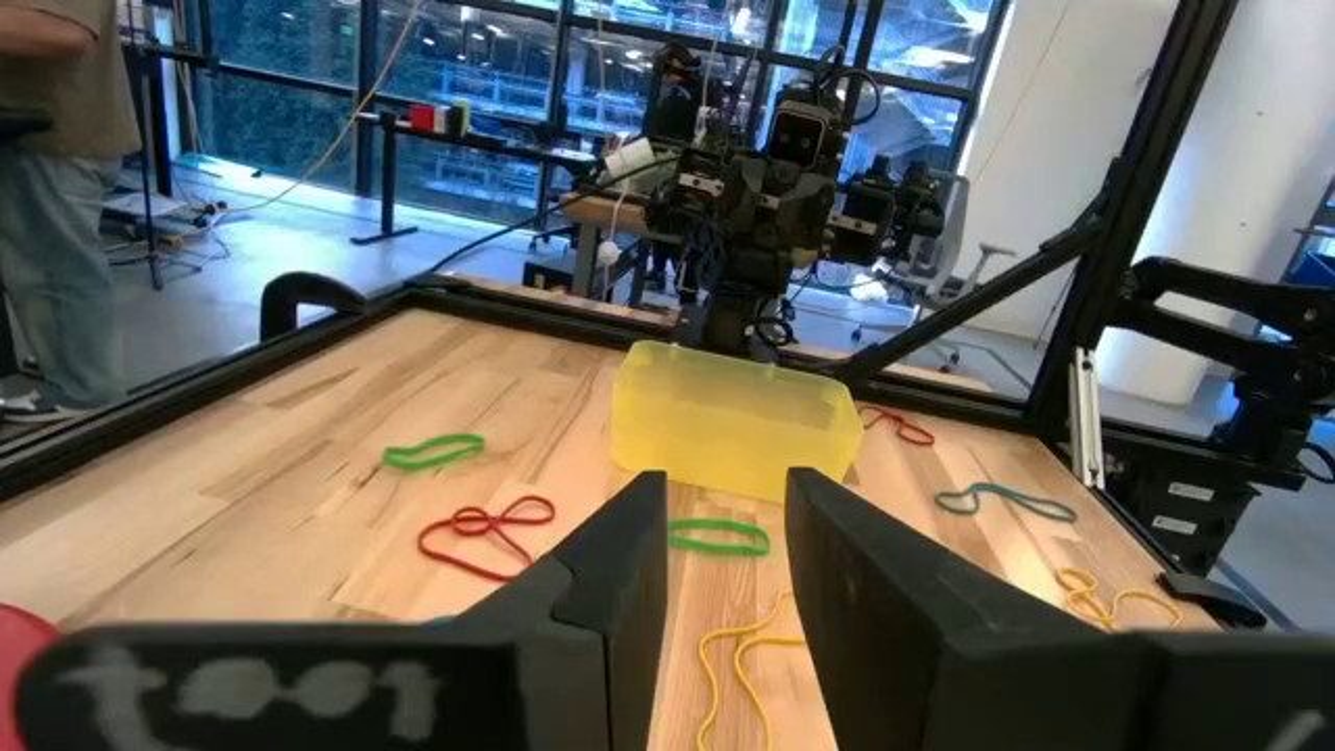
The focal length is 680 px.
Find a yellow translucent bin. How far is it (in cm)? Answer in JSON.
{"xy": [724, 420], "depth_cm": 48.5}
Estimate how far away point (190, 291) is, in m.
3.022
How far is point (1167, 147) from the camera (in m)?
0.639
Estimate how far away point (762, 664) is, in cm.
34.5
